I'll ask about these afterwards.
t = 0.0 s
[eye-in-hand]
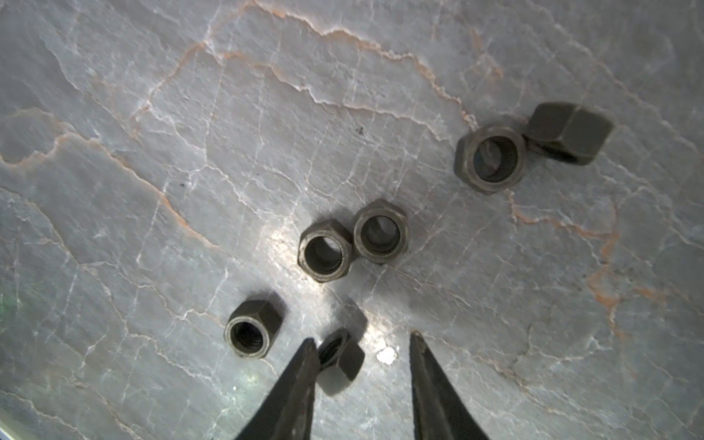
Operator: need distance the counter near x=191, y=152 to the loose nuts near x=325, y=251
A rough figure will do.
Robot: Around 69 millimeters
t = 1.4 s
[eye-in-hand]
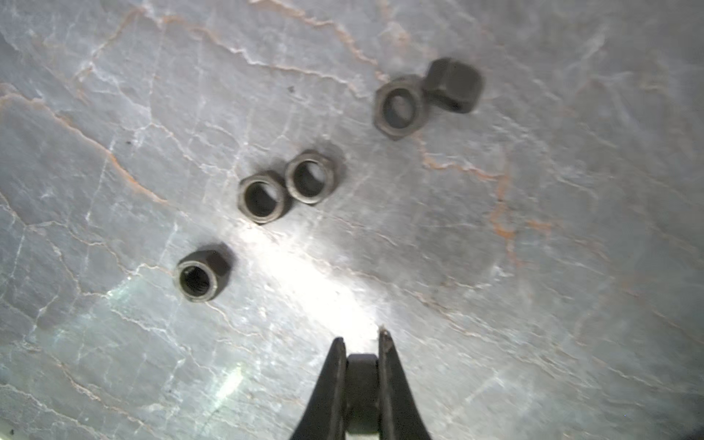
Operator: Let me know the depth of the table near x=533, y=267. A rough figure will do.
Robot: Around 125 millimeters
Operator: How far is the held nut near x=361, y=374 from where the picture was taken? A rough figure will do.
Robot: Around 78 millimeters
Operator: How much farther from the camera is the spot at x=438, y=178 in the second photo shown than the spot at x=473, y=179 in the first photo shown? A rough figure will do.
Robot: 32 millimeters
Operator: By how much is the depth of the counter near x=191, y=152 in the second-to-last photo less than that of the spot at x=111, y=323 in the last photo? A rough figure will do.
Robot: 31 millimeters
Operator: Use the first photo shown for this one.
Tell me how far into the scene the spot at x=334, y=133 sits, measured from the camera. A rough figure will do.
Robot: Around 98 millimeters
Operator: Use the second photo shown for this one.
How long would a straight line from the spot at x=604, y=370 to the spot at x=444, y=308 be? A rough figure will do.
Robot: Around 98 millimeters
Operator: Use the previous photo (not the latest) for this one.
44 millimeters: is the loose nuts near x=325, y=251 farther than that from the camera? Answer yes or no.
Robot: Yes
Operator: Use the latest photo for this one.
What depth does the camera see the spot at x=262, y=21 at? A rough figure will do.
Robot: Around 105 millimeters
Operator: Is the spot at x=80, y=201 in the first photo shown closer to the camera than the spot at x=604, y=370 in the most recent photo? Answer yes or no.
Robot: Yes
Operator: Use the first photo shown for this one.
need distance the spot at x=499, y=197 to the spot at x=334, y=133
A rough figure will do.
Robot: Around 69 millimeters
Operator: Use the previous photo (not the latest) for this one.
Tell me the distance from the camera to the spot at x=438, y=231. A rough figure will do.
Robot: Around 102 millimeters
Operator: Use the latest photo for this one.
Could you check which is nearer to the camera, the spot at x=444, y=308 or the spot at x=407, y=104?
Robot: The spot at x=407, y=104
